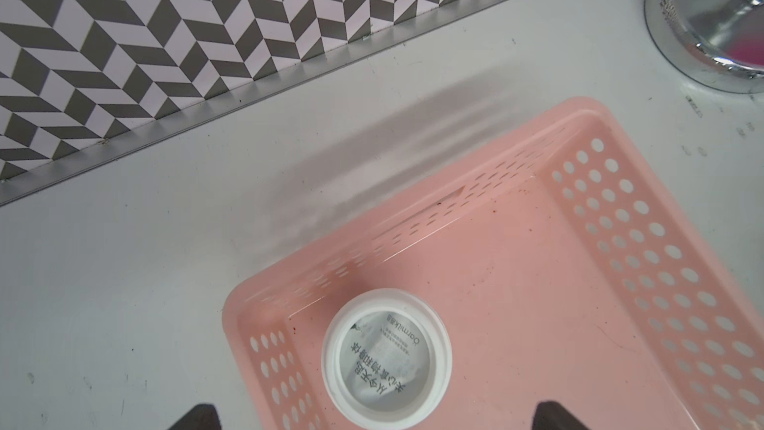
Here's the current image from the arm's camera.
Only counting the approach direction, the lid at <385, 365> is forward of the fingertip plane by 6.7 centimetres.
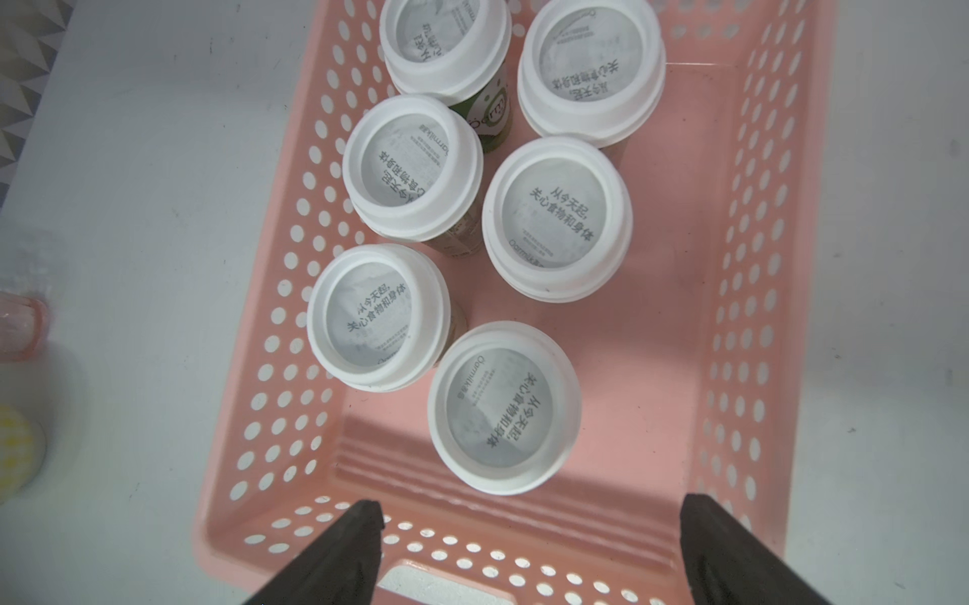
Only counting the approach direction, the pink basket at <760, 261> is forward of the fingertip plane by 10.1 centimetres.
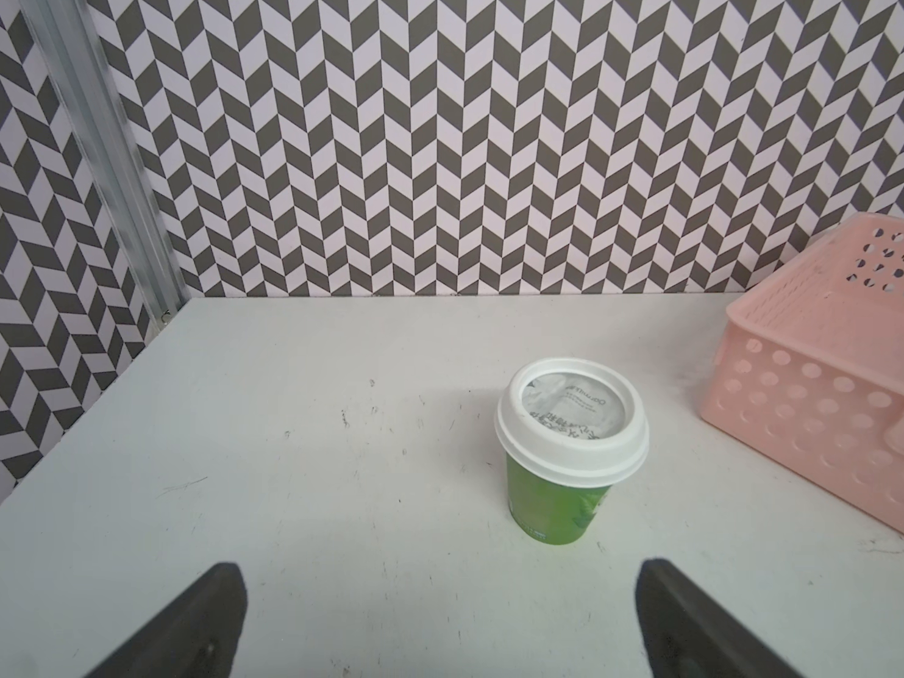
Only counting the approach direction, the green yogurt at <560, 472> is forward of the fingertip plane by 7.3 centimetres.
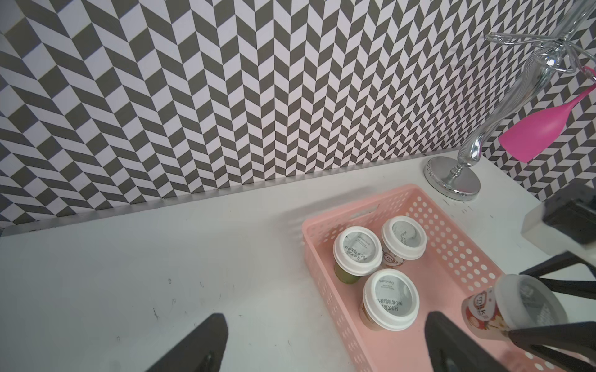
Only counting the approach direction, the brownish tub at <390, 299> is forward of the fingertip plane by 12.5 centimetres.
